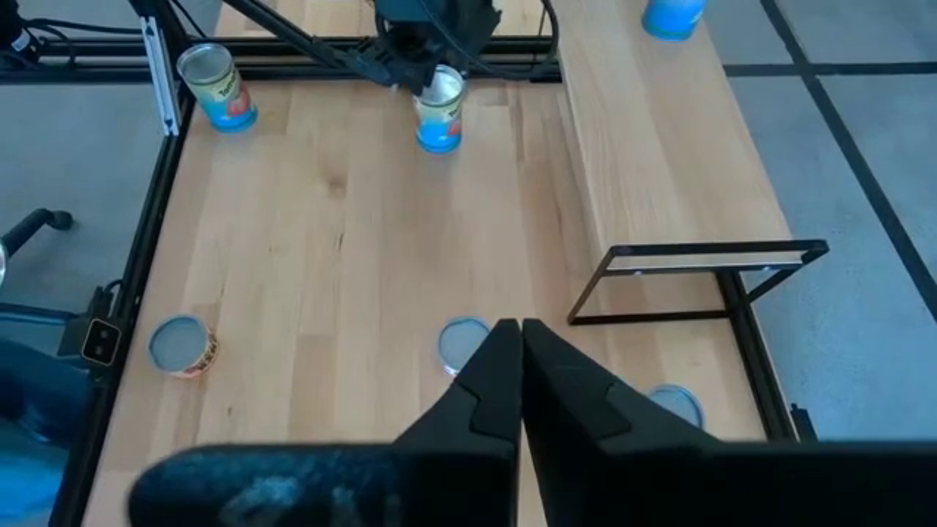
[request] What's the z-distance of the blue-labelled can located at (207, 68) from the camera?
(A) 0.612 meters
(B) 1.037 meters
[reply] (A)
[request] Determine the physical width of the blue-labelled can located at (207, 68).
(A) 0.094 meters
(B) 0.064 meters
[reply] (B)
